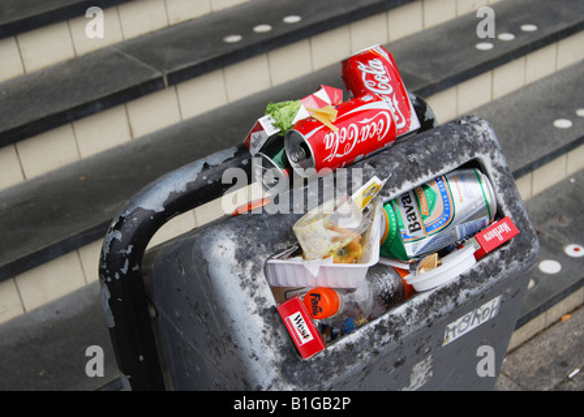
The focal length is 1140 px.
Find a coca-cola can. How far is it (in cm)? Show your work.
Position in the image: (344, 137)
Opposite edges: (288, 159), (391, 114)
Size in the image = sqrt((391 - 288)^2 + (159 - 114)^2) = 112 px
Physical size ≈ 10.9 cm
Depth = focal length * physical size / size in the image = 1140 * 10.9 / 112 = 110.9 cm
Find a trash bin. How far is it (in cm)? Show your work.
Position in the image: (245, 327)
Opposite edges: (108, 323), (535, 261)
Size in the image = sqrt((535 - 108)^2 + (323 - 261)^2) = 431 px
Physical size ≈ 41.6 cm
Depth = focal length * physical size / size in the image = 1140 * 41.6 / 431 = 110.0 cm
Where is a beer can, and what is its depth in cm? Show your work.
Position in the image: (437, 214)
Opposite edges: (381, 244), (492, 186)
Size in the image = sqrt((492 - 381)^2 + (244 - 186)^2) = 125 px
Physical size ≈ 12.3 cm
Depth = focal length * physical size / size in the image = 1140 * 12.3 / 125 = 112.2 cm
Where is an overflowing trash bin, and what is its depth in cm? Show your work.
Position in the image: (327, 254)
Opposite edges: (104, 305), (523, 211)
Size in the image = sqrt((523 - 104)^2 + (305 - 211)^2) = 429 px
Physical size ≈ 41.4 cm
Depth = focal length * physical size / size in the image = 1140 * 41.4 / 429 = 110.0 cm
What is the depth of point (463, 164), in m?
1.184
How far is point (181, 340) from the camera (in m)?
1.122
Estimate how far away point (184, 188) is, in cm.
107.2
